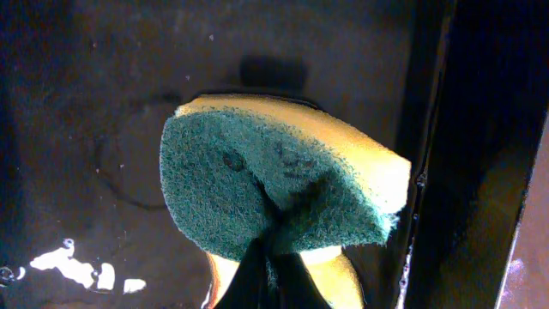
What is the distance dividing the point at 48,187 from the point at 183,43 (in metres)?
0.07

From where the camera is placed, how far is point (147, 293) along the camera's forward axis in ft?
0.38

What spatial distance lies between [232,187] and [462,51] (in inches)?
3.60

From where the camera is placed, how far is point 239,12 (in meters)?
0.10

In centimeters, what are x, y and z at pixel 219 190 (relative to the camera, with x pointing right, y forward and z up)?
(-1.7, 8.6, -1.1)

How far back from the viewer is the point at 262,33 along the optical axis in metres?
0.10

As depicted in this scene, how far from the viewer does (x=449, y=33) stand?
99 mm

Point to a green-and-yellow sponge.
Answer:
(274, 179)

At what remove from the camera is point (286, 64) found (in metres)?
0.10

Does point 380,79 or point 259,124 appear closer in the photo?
point 259,124

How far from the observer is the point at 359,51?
3.91 inches

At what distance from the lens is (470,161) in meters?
0.09

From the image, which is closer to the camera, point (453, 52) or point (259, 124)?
point (259, 124)

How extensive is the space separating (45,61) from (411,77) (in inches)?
5.12

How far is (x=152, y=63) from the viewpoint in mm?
97

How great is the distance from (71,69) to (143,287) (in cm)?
8.9

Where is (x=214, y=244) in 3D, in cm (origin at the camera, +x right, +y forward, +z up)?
(-2.0, 9.0, -2.9)
